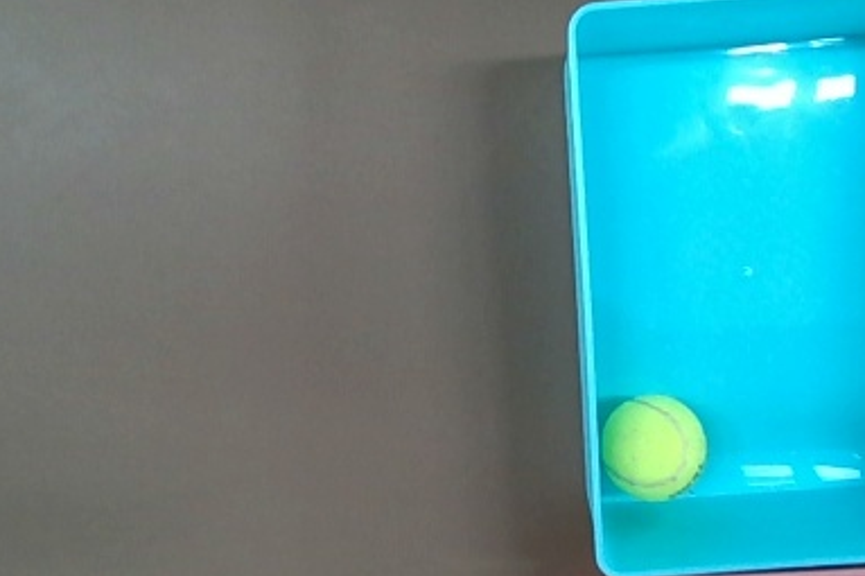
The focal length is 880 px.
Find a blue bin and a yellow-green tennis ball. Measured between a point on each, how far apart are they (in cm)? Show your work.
Blue bin: at (798, 159), depth ~ 56.3 cm
Yellow-green tennis ball: at (653, 441), depth ~ 52.9 cm
Difference across the image ~ 20.5 cm
Depth difference = 56.3 - 52.9 = 3.4 cm
Total distance = sqrt(difference across the image**2 + depth difference**2) = sqrt(20.5**2 + 3.4**2) = 20.8 cm
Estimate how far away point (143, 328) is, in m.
0.590
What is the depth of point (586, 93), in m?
0.563
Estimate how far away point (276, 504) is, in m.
0.601
